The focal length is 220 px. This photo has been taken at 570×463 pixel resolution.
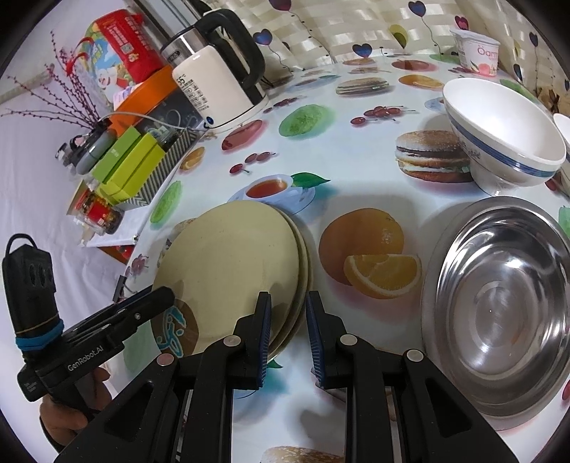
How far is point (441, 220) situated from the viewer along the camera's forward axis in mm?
132

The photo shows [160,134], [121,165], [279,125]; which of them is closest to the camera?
[279,125]

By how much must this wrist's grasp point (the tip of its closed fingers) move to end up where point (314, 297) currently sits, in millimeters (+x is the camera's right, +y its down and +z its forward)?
(14, -8, -20)

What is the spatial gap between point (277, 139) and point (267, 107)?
155 mm

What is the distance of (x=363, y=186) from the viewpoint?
0.18 m

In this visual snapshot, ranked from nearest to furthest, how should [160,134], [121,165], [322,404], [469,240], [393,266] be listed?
[469,240] < [322,404] < [393,266] < [121,165] < [160,134]

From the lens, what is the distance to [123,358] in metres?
0.21

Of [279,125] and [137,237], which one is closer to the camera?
[279,125]

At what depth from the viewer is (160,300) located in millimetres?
155

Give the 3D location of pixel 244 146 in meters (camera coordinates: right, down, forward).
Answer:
(-0.062, -0.148, 0.313)

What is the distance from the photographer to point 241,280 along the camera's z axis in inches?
6.14

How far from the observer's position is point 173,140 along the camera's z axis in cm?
45.5

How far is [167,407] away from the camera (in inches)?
1.72

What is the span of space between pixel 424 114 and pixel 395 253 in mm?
196

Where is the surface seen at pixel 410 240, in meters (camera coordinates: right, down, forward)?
(0.089, -0.001, 0.138)

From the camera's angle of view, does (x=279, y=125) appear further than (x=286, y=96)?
No

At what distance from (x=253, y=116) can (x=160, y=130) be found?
286 mm

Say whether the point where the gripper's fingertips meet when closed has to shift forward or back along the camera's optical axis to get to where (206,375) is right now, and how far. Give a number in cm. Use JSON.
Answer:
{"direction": "back", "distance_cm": 7.1}

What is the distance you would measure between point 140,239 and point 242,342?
1.140 ft

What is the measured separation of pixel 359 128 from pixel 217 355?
259 millimetres

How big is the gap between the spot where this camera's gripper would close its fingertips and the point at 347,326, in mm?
44

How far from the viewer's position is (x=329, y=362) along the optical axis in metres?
0.07

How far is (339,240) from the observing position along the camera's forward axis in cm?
16.4

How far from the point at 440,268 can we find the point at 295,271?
0.09m

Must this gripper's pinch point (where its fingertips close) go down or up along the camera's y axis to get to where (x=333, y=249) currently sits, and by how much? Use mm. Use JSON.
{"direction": "up", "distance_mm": 31}

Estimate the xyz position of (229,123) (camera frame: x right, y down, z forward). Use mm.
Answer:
(-109, -233, 376)
